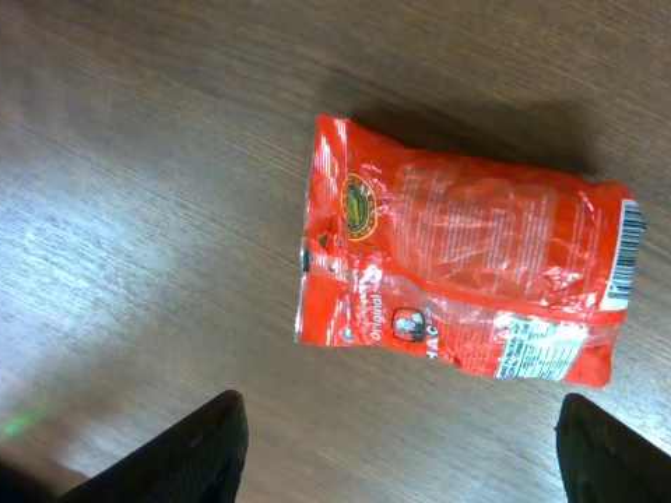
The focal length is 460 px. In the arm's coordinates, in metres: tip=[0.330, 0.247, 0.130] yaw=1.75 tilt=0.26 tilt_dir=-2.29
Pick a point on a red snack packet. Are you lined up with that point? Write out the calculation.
Red snack packet: pixel (470, 252)
Spot straight below the gripper: (437, 287)
Gap right in the picture ≈ 0.012 m
Gap up in the picture ≈ 0.016 m
Picture right, in the arm's axes = (cos(yaw), sin(yaw)) = (cos(1.75), sin(1.75)) = (-0.178, 0.984)
Picture up, in the arm's axes = (-sin(yaw), cos(yaw)) = (-0.984, -0.178)
Move = gap right × picture right + gap up × picture up = 0.012 × (-0.178, 0.984) + 0.016 × (-0.984, -0.178) = (-0.018, 0.009) m
Target = tip + move = (0.330, 0.247) + (-0.018, 0.009) = (0.312, 0.256) m
Distance to move = √((-0.018)² + 0.009²) = 0.02012 m
Lined up (within 0.02 m)? 0.02012 ≥ 0.02, so no
